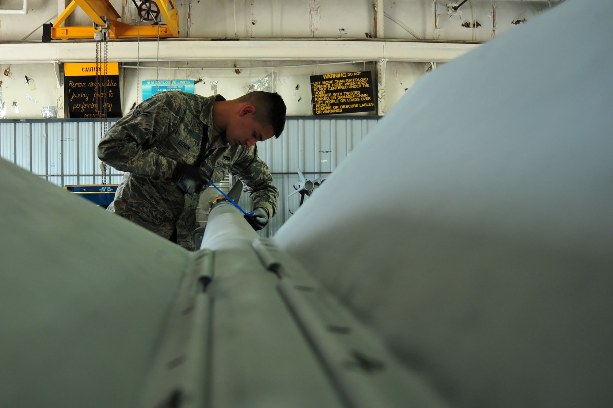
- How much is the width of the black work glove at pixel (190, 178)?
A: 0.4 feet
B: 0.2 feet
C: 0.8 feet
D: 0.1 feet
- A
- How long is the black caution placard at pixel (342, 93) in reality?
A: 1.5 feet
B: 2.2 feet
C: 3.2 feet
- B
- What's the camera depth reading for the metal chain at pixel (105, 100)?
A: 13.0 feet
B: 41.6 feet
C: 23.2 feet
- A
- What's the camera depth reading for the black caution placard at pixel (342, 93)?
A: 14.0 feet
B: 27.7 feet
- A
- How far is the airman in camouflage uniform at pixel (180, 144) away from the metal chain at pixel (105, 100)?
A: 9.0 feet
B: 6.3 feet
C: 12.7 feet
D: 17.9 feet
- A
